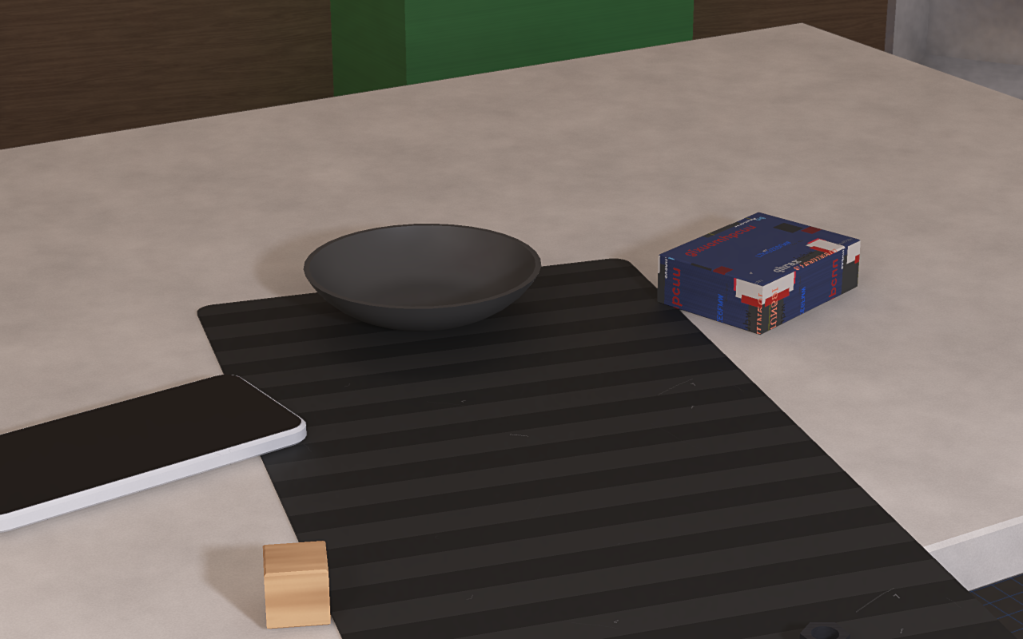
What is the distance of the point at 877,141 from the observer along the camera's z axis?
4.391 ft

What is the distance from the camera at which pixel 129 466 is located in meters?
0.883

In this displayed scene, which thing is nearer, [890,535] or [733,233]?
[890,535]

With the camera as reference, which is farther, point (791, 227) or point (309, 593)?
point (791, 227)

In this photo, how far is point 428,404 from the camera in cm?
96.0

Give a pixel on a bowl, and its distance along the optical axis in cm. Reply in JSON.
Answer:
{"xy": [422, 275], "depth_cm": 110.0}

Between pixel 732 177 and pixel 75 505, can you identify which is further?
pixel 732 177

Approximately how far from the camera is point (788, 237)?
1.088 metres

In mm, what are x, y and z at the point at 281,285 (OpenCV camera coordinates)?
(-124, -18, 1105)

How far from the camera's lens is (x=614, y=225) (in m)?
1.191

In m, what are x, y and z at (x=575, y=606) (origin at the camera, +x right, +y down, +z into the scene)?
(0.025, 0.111, 0.789)

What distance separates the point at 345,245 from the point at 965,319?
1.078 feet

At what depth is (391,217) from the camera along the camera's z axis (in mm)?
1205

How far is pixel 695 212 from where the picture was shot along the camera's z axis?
1211 millimetres

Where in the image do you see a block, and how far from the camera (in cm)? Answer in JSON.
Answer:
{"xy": [296, 585], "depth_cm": 76.7}

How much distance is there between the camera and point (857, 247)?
1.085 m

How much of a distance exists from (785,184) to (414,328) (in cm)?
33.2

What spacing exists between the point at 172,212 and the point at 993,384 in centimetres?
50.2

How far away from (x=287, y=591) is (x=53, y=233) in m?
0.477
